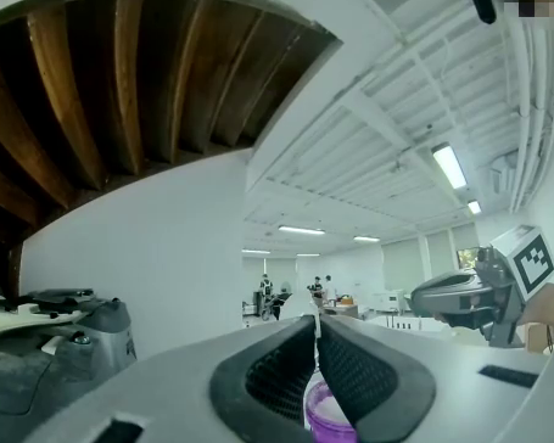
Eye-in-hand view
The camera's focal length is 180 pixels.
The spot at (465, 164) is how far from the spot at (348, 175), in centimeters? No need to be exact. about 179 centimeters
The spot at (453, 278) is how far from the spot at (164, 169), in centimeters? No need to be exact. about 170 centimeters
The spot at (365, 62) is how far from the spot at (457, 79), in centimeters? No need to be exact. about 95 centimeters
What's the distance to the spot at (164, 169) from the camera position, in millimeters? about 1357 millimeters
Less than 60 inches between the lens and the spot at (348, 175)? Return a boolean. false
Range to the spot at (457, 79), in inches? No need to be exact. about 33 inches
